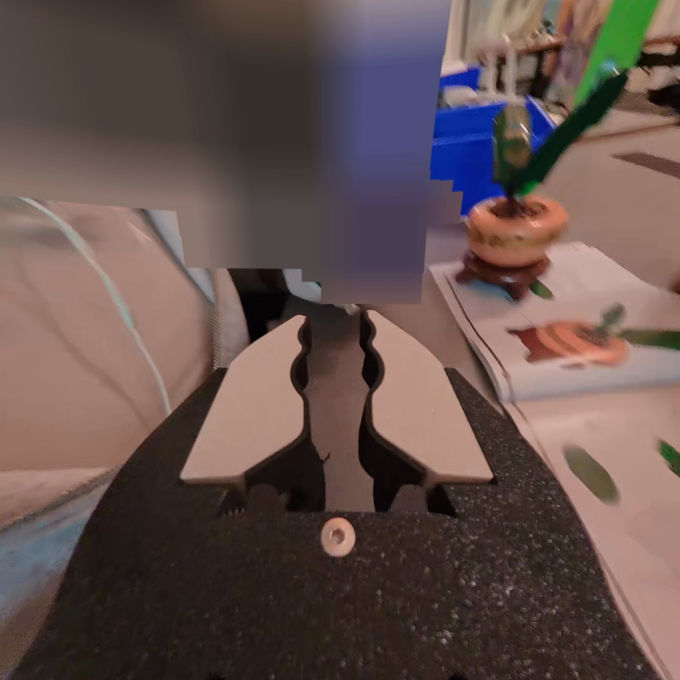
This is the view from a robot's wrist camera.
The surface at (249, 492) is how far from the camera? About 6cm from the camera.
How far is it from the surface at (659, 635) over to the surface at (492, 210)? 29cm or so.
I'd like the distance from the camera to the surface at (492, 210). Depth: 27cm.
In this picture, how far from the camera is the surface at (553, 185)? Somewhere near 47cm.
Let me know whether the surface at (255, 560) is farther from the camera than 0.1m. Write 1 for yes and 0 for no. 0
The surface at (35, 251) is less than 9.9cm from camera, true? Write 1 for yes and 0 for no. 0
